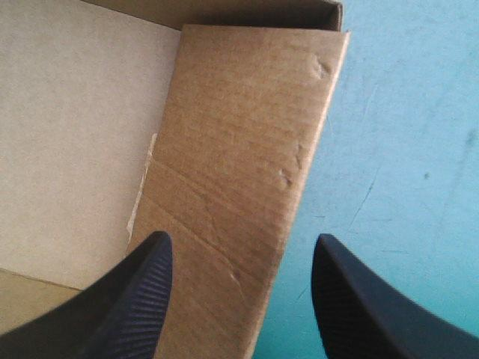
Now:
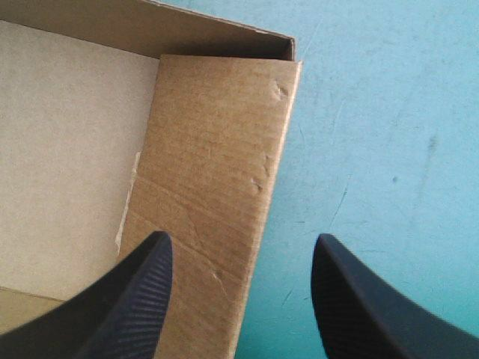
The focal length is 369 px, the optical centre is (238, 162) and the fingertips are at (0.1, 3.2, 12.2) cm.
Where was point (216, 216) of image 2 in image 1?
[236, 210]
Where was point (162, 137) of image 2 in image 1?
[181, 118]
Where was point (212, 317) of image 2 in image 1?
[227, 321]
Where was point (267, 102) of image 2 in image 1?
[304, 81]
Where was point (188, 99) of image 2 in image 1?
[212, 76]
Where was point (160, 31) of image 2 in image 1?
out of view
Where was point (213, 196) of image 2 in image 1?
[235, 187]
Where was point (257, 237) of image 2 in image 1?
[283, 238]
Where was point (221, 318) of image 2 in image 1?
[237, 324]
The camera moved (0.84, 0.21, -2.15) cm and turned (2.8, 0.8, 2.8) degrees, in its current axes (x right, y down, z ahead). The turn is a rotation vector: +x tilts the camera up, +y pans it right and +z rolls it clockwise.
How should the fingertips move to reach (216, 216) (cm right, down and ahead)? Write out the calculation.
In image 1: (236, 210)
Lens distortion: small
Corrected for the turn = (236, 210) rotated by (-2.8, -0.8, -2.8) degrees = (234, 229)
Parallax in x = 234 - 216 = 18 px
Pixels from centre = 234 - 238 = -4 px
Depth = (focal length * move right - pixels from centre * move ahead) / parallax = (369 * 0.84 - (-4) * (-2.15)) / 18 = (309.96 - 8.6) / 18 = 301.36 / 18 = 16.7 cm
Right of the camera = (x - centre x) * depth / focal length = (216 - 238) * 16.7 / 369 = -1.0 cm
Down from the camera = (y - centre y) * depth / focal length = (216 - 162) * 16.7 / 369 = 2.4 cm
Offset = (right, down, depth) - fingertips = (-1.0, 2.4, 16.7) - (0.1, 3.2, 12.2) = (-1.1, -0.8, 4.5) cm
Between the fingers? no
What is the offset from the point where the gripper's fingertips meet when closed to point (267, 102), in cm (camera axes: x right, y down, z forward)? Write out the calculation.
In image 1: (304, 81)
Lens distortion: small
Corrected for the turn = (304, 81) rotated by (-2.8, -0.8, -2.8) degrees = (295, 97)
Parallax in x = 295 - 267 = 28 px
Pixels from centre = 295 - 238 = 57 px
Depth = (focal length * move right - pixels from centre * move ahead) / parallax = (369 * 0.84 - 57 * (-2.15)) / 28 = (309.96 - (-122.55)) / 28 = 432.51 / 28 = 15.4 cm
Right of the camera = (x - centre x) * depth / focal length = (267 - 238) * 15.4 / 369 = 1.2 cm
Down from the camera = (y - centre y) * depth / focal length = (102 - 162) * 15.4 / 369 = -2.5 cm
Offset = (right, down, depth) - fingertips = (1.2, -2.5, 15.4) - (0.1, 3.2, 12.2) = (1.1, -5.7, 3.2) cm
Between the fingers? no
